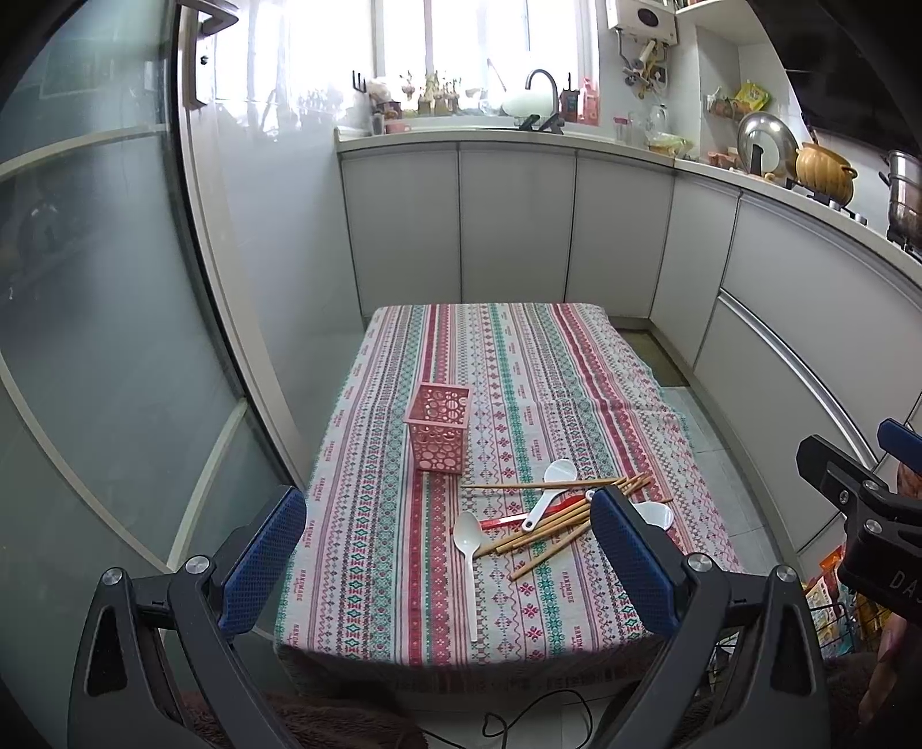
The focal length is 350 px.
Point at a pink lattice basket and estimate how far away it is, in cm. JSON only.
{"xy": [433, 425], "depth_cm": 42.5}
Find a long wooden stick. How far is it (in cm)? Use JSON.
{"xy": [571, 537], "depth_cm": 39.1}
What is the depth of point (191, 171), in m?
0.252
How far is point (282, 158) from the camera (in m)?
0.632
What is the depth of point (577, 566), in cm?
36.9
